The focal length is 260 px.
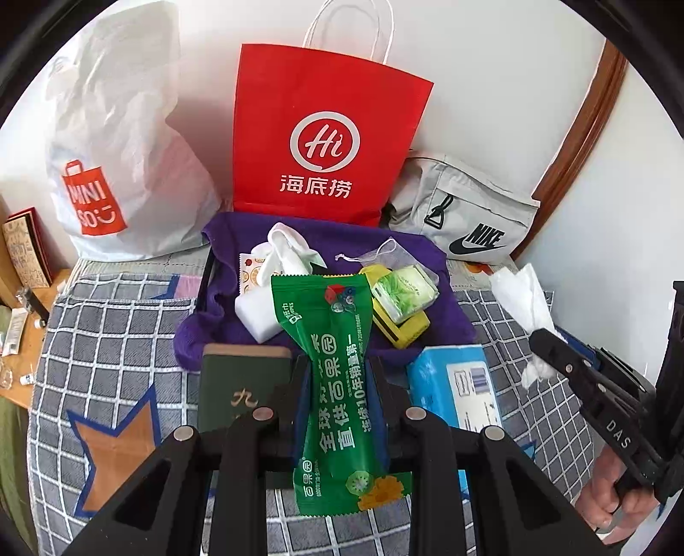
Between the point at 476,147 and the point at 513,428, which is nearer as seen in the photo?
the point at 513,428

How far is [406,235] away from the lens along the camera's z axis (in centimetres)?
41.2

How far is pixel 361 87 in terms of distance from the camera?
0.23 meters

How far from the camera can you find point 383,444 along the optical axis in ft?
0.23

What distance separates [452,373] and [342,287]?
0.587 ft

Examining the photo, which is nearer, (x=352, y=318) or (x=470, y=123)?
(x=352, y=318)

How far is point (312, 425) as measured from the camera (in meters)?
0.10

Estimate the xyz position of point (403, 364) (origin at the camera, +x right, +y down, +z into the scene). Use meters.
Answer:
(0.075, 0.077, 0.290)

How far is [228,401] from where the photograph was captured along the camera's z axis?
17.9 cm

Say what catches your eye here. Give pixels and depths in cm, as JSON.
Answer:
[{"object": "green wipes packet", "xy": [337, 385], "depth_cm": 11.3}, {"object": "purple cloth", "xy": [222, 321], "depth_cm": 25.8}]

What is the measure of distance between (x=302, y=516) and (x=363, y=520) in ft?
0.20

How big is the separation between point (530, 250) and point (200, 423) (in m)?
0.83

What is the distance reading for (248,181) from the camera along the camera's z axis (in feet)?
1.02

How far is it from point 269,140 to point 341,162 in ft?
0.32

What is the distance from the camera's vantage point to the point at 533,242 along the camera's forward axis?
0.59 m

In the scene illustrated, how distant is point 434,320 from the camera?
1.164 ft

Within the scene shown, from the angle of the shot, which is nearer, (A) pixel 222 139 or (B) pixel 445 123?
(A) pixel 222 139

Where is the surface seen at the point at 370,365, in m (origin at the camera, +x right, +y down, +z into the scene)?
(0.014, 0.030, 0.112)
